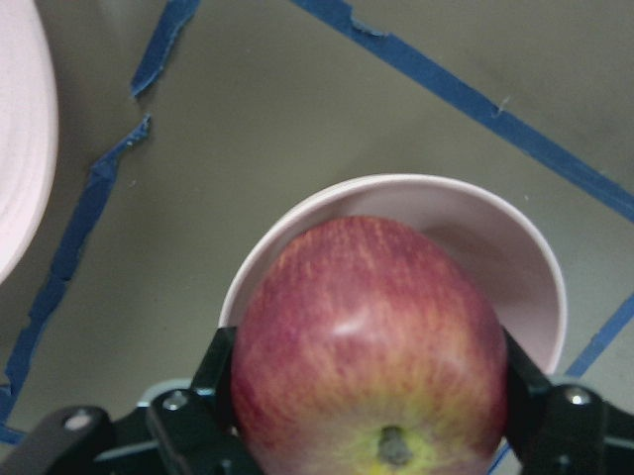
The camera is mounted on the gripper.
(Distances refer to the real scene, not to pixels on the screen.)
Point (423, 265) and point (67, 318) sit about sixteen centimetres from each other.
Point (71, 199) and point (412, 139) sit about fourteen centimetres from each other.
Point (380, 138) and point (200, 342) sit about twelve centimetres from each other.
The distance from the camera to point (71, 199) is eighteen centimetres.
